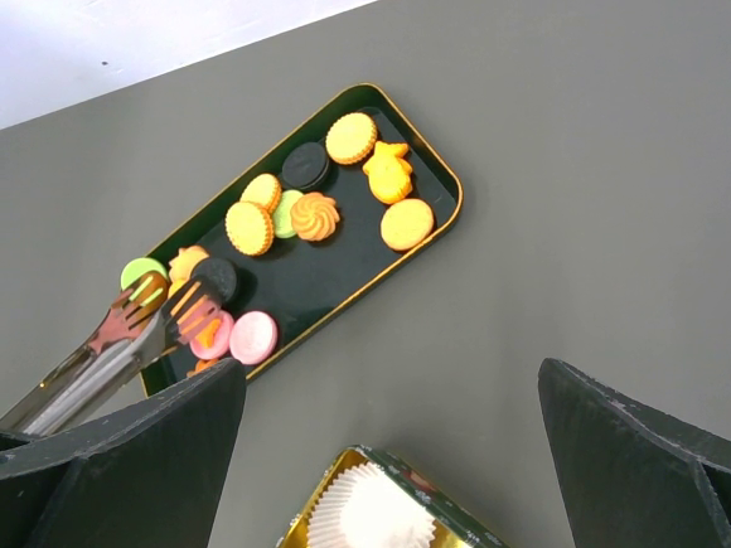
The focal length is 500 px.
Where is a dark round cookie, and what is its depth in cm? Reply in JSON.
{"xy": [306, 166], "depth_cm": 44.1}
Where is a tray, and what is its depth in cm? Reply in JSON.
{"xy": [304, 282], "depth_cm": 41.5}
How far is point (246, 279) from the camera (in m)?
0.440
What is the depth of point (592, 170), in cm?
35.3
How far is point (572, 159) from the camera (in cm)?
36.1
